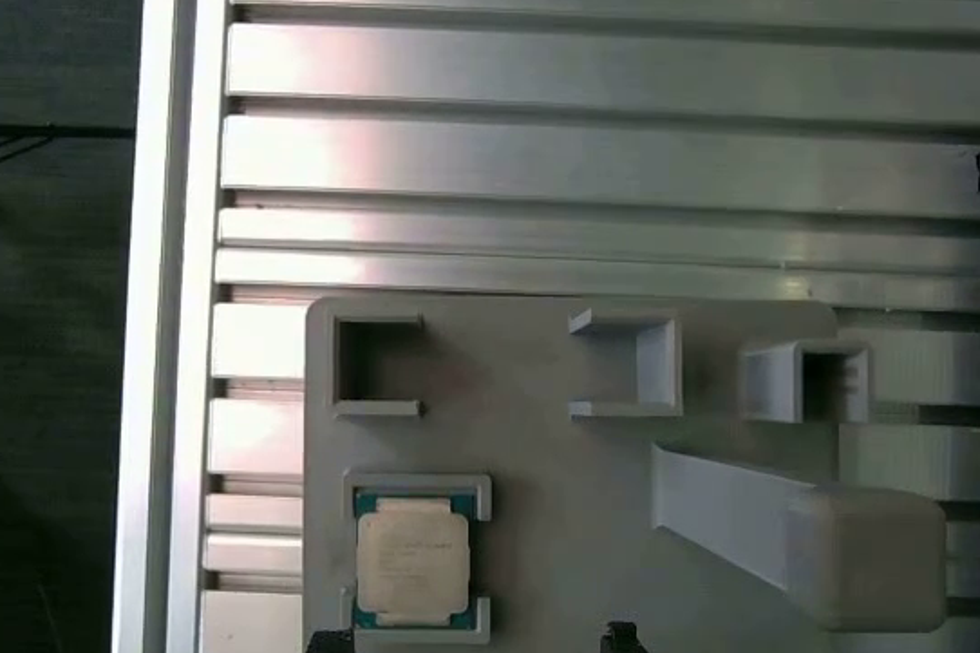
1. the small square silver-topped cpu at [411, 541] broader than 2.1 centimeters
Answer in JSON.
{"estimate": true}
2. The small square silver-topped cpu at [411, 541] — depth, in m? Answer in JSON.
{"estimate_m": 0.274}
